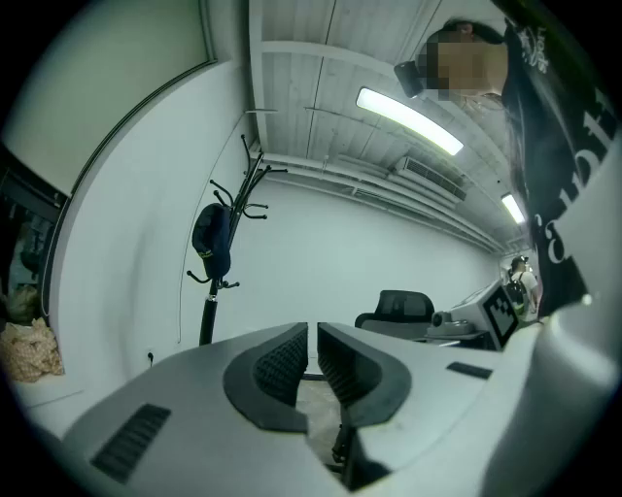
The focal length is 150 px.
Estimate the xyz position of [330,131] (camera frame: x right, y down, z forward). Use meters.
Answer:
(0.222, -1.404, 1.462)

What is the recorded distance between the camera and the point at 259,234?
180.1 centimetres

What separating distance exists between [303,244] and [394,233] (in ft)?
4.534

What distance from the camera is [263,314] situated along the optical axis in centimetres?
160.4

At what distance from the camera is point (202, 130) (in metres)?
0.750

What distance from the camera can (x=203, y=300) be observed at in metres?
1.280

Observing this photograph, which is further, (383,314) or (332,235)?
(332,235)

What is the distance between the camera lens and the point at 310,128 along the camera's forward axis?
1.462 meters

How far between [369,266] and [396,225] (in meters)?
0.828

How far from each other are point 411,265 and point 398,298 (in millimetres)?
1631

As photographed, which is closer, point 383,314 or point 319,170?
point 383,314

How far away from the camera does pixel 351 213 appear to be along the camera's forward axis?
79.76 inches

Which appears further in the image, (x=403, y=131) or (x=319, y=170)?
(x=319, y=170)

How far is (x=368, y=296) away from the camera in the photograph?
180.5 centimetres

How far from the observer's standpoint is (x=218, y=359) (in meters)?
0.052

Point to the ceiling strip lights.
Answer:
[409, 120]

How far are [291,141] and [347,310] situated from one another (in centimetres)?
230.8

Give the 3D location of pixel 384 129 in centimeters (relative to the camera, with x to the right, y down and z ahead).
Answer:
(80.2, -133.5, 126.4)
